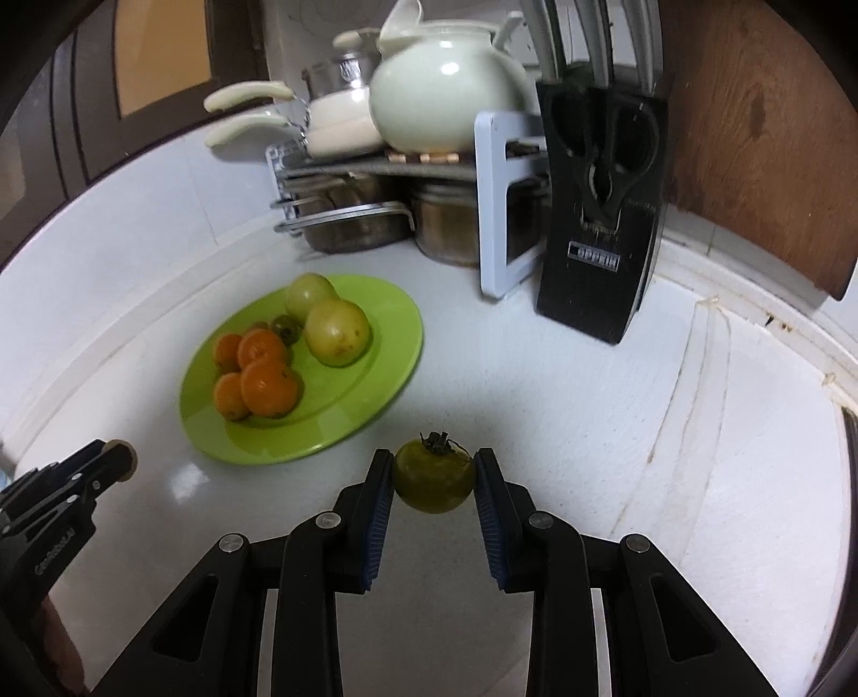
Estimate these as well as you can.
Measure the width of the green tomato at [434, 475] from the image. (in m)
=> I'd estimate 0.029 metres.
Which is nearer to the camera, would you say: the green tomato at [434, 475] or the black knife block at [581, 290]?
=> The green tomato, I think.
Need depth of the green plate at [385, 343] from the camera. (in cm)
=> The green plate at [385, 343] sits about 25.4 centimetres away.
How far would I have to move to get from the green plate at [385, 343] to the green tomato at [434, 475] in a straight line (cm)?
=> They're about 16.4 centimetres apart.
